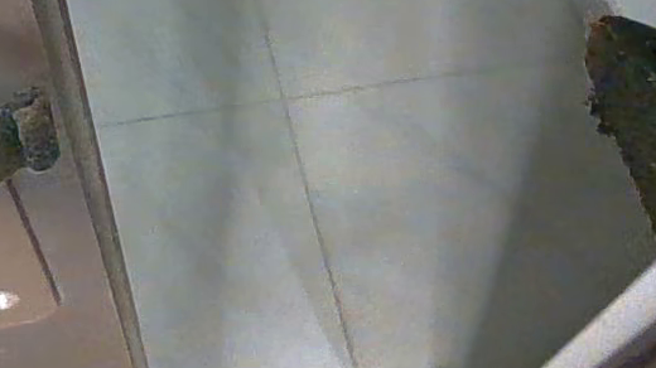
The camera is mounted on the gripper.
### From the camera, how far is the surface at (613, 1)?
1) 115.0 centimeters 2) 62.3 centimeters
1) 115.0 centimeters

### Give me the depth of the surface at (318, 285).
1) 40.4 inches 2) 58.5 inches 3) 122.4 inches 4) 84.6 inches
1) 40.4 inches

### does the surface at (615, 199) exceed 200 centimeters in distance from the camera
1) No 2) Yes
1) No

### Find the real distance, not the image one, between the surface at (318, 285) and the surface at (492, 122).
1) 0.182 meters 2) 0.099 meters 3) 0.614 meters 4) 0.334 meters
4) 0.334 meters

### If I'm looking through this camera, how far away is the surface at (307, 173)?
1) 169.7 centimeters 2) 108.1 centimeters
2) 108.1 centimeters

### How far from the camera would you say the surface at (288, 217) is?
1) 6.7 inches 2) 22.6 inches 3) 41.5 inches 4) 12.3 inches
3) 41.5 inches

